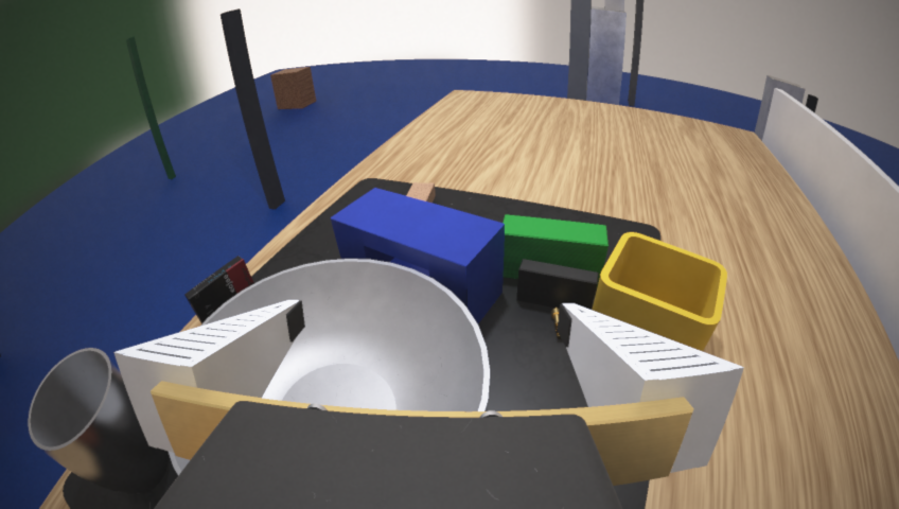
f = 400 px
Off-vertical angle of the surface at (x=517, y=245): 0°
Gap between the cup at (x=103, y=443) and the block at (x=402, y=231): 7.5 in
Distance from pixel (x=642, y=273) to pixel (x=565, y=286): 2.6 in
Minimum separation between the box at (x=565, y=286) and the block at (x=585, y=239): 0.5 in
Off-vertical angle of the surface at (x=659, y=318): 0°
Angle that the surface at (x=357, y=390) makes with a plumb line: 90°
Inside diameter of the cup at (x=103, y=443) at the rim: 2.8 in
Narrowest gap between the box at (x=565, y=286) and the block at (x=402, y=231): 0.5 in
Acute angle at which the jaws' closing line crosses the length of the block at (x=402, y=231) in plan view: 32°
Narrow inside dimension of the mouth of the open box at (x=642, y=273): 2.4 in
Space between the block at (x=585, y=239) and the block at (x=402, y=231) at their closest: 0.6 in
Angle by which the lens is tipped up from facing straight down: 53°
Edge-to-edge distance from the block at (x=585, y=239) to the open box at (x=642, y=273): 0.3 in
